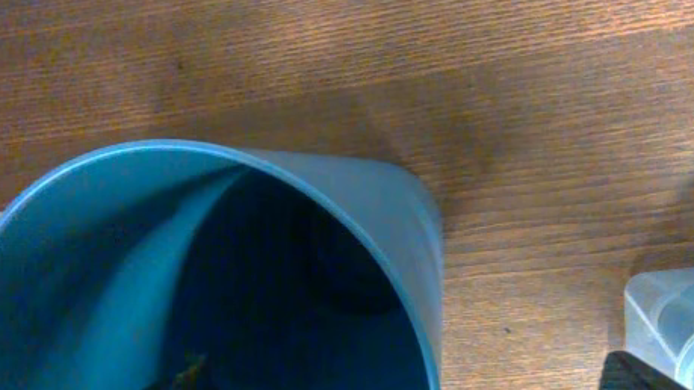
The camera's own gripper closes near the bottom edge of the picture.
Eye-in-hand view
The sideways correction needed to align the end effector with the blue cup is 0.070 m to the left.
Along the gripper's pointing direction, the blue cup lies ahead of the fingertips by 0.056 m.
